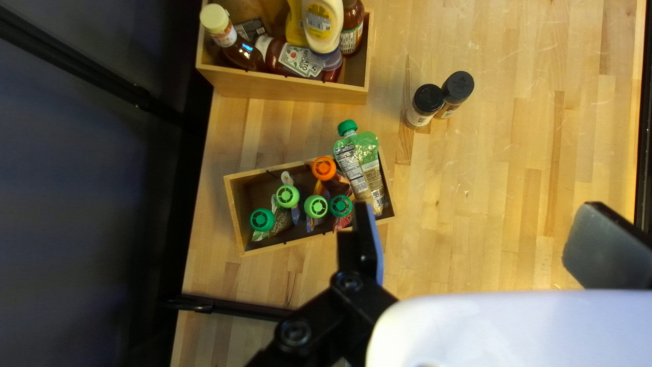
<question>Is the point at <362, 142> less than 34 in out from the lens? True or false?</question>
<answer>True</answer>
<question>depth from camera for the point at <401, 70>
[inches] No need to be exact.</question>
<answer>Depth: 26 in.</answer>
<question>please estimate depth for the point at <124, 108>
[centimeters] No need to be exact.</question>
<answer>Maybe 69 cm.</answer>
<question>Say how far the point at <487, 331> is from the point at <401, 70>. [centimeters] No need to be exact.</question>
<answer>Close to 65 cm.</answer>
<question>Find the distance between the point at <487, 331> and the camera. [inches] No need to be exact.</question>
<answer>Looks like 3 in.</answer>
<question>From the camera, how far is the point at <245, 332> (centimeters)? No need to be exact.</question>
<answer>63 cm from the camera.</answer>
